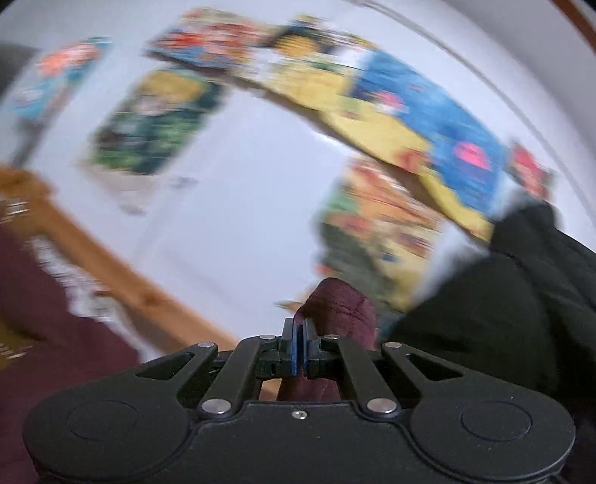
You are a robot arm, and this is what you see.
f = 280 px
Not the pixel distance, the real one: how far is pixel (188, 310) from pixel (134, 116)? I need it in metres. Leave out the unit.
0.438
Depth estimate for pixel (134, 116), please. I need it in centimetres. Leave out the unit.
49.9
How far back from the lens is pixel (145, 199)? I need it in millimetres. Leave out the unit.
484
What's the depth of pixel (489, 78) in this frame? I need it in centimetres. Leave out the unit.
68.7
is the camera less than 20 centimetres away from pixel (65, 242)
No
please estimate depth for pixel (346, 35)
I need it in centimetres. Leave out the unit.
61.2
